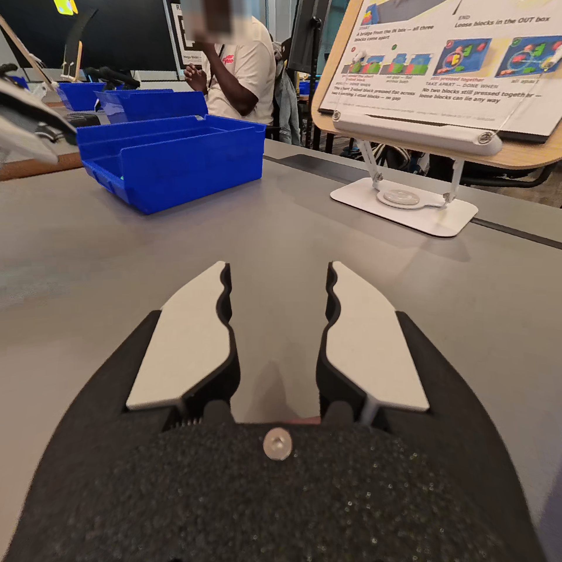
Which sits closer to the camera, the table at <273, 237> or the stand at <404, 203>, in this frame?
the table
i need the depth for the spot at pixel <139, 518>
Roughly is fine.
~4 centimetres
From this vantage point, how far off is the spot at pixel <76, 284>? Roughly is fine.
~27 centimetres
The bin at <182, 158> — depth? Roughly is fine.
~38 centimetres
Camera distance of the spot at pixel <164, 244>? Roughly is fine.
~33 centimetres
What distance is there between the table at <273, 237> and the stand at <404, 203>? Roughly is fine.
~25 centimetres
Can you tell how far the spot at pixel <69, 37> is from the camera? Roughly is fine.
~159 centimetres
